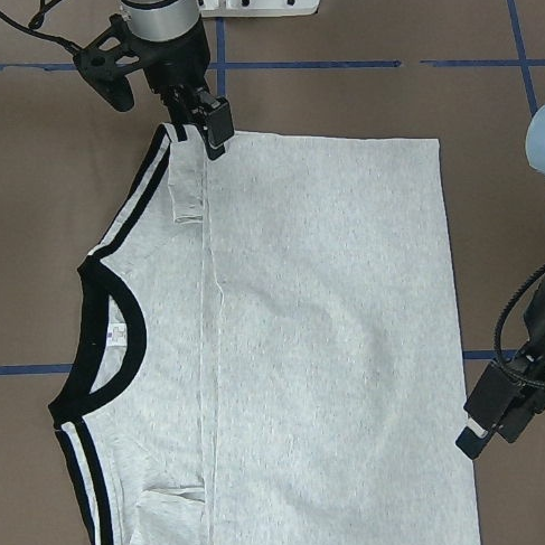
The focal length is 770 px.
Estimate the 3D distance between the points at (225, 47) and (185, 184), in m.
0.220
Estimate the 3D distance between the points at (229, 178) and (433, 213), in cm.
24.3
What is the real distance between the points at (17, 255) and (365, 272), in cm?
39.6
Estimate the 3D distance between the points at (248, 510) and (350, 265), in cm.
29.4
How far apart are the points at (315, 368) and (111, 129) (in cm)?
39.3
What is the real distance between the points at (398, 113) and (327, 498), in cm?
48.2
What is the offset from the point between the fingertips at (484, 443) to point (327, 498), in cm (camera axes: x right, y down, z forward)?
-13.3, 7.5, 8.7
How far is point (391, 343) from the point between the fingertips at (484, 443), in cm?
18.8
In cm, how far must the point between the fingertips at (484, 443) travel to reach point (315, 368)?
21.1
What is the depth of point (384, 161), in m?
0.937
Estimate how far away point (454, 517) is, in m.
0.765
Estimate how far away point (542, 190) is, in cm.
93.9
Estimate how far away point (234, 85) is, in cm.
98.9
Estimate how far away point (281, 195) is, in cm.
90.8
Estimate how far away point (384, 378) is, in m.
0.824
